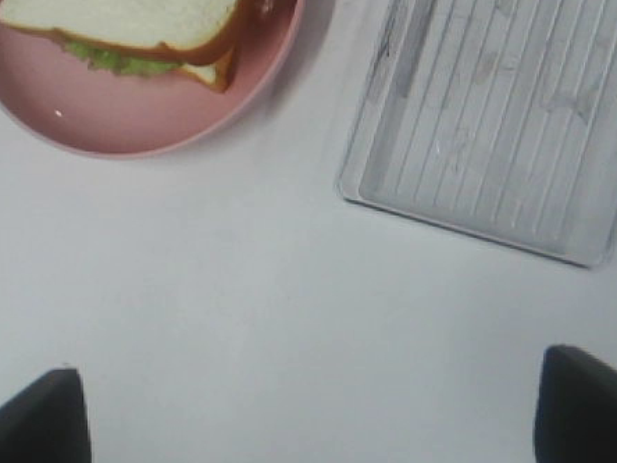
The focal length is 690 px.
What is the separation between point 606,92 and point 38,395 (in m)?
0.338

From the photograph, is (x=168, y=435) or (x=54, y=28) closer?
(x=54, y=28)

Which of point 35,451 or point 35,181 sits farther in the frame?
point 35,181

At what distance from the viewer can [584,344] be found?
36.0 centimetres

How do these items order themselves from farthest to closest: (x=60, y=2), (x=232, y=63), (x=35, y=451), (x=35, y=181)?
(x=35, y=181)
(x=232, y=63)
(x=60, y=2)
(x=35, y=451)

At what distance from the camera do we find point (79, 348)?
0.402m

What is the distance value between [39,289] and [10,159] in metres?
0.080

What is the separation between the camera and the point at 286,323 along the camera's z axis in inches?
15.12

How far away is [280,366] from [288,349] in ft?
0.034

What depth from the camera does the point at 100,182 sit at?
1.326 ft

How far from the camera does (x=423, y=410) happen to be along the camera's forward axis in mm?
371

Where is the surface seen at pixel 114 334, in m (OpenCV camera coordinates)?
(-0.111, 0.059, 0.399)

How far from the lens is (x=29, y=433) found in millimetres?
96

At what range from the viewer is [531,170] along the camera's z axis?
36.8cm

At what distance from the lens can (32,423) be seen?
0.097 meters

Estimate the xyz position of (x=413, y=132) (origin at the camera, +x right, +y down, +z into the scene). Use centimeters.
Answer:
(5.7, -5.4, 37.8)

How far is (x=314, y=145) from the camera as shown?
1.266 feet

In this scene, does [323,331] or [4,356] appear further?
[4,356]

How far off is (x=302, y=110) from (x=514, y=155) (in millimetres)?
117

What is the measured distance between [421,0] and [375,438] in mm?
238

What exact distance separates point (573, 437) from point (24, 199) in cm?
37.3

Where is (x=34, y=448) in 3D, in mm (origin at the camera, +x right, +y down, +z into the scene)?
(-38, 30, 98)

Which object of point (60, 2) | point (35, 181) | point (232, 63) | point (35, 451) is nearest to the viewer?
point (35, 451)
